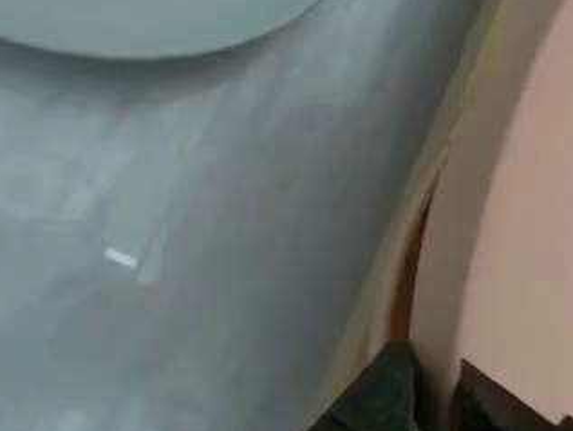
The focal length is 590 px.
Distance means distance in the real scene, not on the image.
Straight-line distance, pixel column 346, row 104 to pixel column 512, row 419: 0.151 m.
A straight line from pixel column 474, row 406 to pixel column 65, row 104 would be 0.142 m long.
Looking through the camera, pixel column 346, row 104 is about 0.207 m away.
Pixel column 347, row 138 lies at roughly 0.206 m from the camera.
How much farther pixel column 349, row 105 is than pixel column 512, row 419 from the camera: 0.137 m.
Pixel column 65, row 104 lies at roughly 0.174 m from the camera.
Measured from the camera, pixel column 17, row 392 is 0.165 m away.
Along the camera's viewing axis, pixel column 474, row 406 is 0.078 m out.
